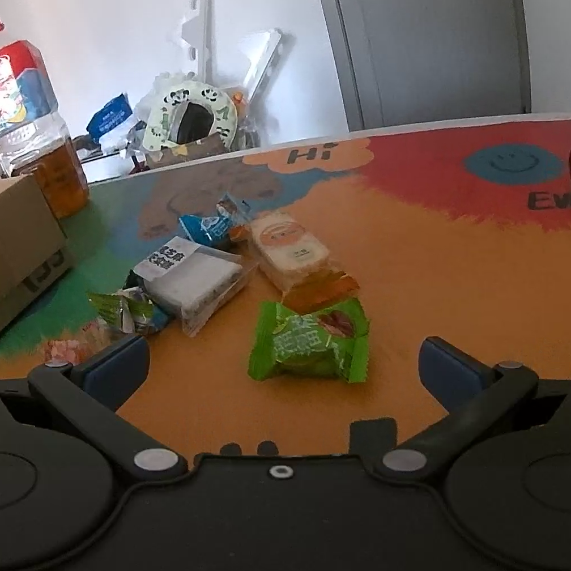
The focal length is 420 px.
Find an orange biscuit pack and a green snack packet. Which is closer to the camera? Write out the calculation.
Orange biscuit pack: at (293, 255), depth ≈ 26.3 cm
Green snack packet: at (310, 340), depth ≈ 19.7 cm
Compare the depths: 19.7 < 26.3
Closer: green snack packet
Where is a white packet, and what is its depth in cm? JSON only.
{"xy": [191, 277], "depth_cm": 26.7}
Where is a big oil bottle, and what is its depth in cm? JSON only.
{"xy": [21, 130], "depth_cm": 44.4}
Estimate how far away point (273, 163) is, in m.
0.474
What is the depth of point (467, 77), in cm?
167.5
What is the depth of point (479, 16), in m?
1.509
